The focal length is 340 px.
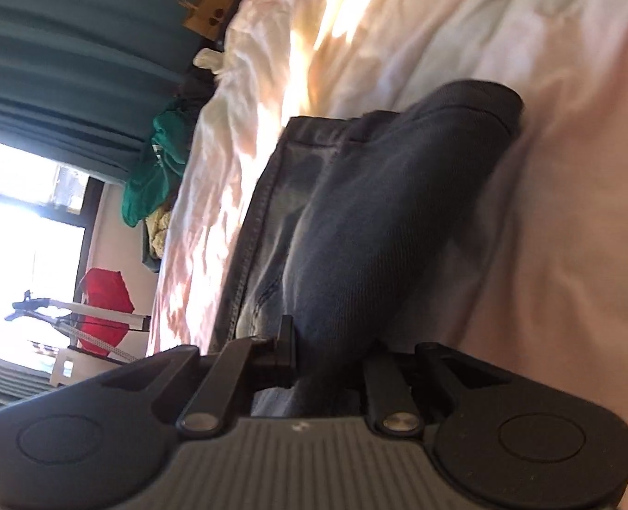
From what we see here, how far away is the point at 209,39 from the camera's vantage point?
1.36 meters

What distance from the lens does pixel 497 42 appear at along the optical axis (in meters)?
0.16

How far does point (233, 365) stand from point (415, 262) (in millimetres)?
59

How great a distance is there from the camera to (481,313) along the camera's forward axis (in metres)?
0.14

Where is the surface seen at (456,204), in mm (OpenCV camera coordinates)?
(46, -16, 104)

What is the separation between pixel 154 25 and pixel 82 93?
0.50m

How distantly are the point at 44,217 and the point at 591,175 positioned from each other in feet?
6.68

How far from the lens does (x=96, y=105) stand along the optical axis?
1.28 metres

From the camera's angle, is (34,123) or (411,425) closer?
(411,425)

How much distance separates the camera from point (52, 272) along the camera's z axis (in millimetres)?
1547

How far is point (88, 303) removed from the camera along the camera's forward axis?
48.18 inches

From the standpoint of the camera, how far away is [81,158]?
1.29 metres

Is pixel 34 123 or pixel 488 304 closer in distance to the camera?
pixel 488 304

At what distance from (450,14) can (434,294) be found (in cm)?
21.0

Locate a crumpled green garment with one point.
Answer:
(158,163)

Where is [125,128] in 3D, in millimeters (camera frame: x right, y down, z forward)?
(-897, -596, 1384)

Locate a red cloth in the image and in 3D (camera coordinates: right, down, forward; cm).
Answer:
(104, 299), at (-87.4, 19.6, 124.8)

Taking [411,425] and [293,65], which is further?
[293,65]

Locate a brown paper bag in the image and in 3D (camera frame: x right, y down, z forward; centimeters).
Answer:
(208, 13), at (-46.6, -108.6, 121.7)

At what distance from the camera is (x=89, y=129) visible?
1.29 m
